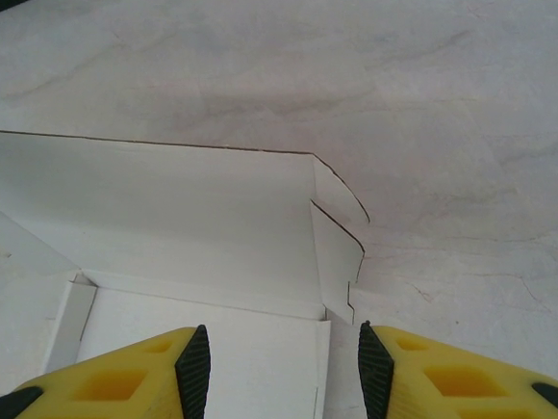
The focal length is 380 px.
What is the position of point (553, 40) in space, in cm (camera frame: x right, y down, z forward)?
(23.0, -14.1, 31.3)

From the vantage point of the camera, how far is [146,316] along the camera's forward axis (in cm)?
30.0

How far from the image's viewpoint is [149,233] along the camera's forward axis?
0.206 m

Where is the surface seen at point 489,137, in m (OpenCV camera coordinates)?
(0.166, -0.057, 0.297)

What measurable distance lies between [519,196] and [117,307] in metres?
0.323

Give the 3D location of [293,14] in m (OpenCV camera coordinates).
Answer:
(0.015, -0.192, 0.368)

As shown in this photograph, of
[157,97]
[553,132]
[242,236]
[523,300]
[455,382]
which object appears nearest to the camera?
[455,382]

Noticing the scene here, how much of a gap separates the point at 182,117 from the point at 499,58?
283mm

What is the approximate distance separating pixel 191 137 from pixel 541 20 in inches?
12.60

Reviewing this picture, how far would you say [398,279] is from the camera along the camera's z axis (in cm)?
27.6

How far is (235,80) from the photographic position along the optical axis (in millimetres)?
356

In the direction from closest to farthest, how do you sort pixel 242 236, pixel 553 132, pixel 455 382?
pixel 455 382 → pixel 242 236 → pixel 553 132

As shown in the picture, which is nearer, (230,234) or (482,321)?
(230,234)

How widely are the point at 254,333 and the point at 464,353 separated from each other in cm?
22.5

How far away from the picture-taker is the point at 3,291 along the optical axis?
0.329 m

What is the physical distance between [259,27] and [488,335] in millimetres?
331

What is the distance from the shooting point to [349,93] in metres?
0.330

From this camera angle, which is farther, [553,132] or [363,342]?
[553,132]

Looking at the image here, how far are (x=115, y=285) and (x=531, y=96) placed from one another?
368 mm

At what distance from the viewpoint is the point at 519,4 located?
0.329 m

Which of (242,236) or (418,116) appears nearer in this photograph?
(242,236)

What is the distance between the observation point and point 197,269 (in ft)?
0.779

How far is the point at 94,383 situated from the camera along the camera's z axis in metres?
0.068
